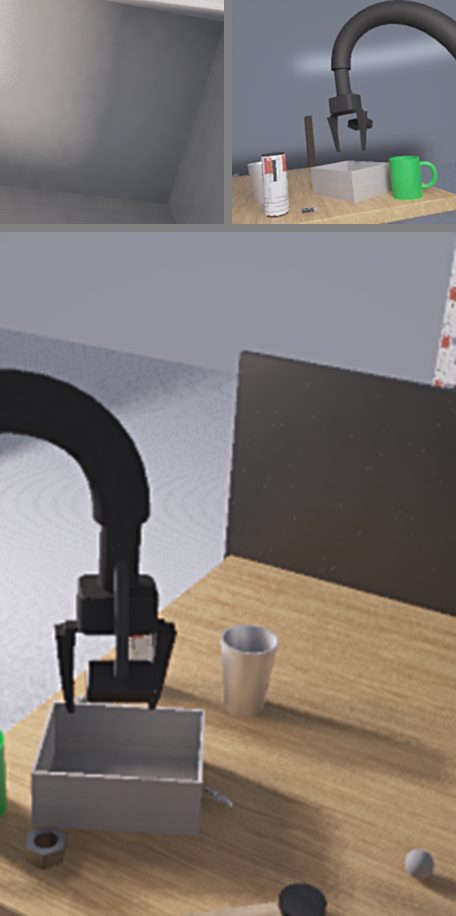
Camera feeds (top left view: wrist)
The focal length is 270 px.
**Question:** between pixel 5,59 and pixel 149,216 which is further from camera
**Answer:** Pixel 149,216

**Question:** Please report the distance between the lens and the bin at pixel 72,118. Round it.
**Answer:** 7 in

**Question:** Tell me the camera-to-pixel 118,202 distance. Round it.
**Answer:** 8 in

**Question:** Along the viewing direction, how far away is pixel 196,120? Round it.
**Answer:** 7 in

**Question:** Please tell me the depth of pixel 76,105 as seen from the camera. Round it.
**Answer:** 7 in

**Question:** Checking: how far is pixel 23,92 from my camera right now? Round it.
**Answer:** 7 in

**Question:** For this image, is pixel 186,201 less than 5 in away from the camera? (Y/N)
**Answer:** N

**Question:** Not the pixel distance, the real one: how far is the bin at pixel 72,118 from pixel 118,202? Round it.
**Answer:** 3 in

